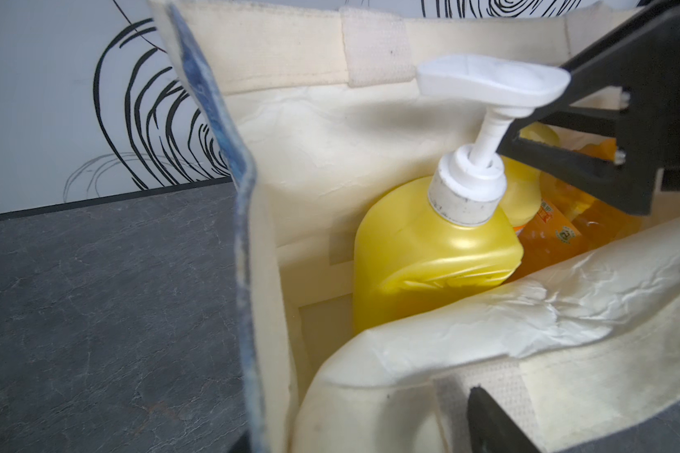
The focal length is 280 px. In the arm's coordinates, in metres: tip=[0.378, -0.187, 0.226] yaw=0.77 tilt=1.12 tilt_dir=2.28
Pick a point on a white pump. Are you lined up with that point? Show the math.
White pump: pixel (516, 87)
Spot straight below the gripper: (381, 398)
Error right in the image ≈ 0.039 m
Error up in the image ≈ 0.081 m
Image right, in the arm's axes = (cos(yaw), sin(yaw)) = (cos(0.77), sin(0.77)) = (0.718, 0.696)
Image up, in the arm's axes = (-sin(yaw), cos(yaw)) = (-0.696, 0.718)
Move = error right · image right + error up · image up = 0.039 · (0.718, 0.696) + 0.081 · (-0.696, 0.718) = (-0.028, 0.085) m
Goal = tip + move = (0.378, -0.187) + (-0.028, 0.085) = (0.350, -0.102) m
Length of the move = √((-0.028)² + 0.085²) = 0.089 m
Lined up (within 0.02 m)? 0.089 ≥ 0.02, so no
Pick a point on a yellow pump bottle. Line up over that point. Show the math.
Yellow pump bottle: pixel (437, 246)
Spot straight below the gripper: (381, 398)
Error right in the image ≈ 0.031 m
Error up in the image ≈ 0.069 m
Image right, in the arm's axes = (cos(yaw), sin(yaw)) = (cos(0.77), sin(0.77)) = (0.718, 0.696)
Image up, in the arm's axes = (-sin(yaw), cos(yaw)) = (-0.696, 0.718)
Move = error right · image right + error up · image up = 0.031 · (0.718, 0.696) + 0.069 · (-0.696, 0.718) = (-0.026, 0.071) m
Goal = tip + move = (0.378, -0.187) + (-0.026, 0.071) = (0.352, -0.116) m
Length of the move = √((-0.026)² + 0.071²) = 0.076 m
Lined up to begin with (within 0.02 m)? 0.076 ≥ 0.02, so no
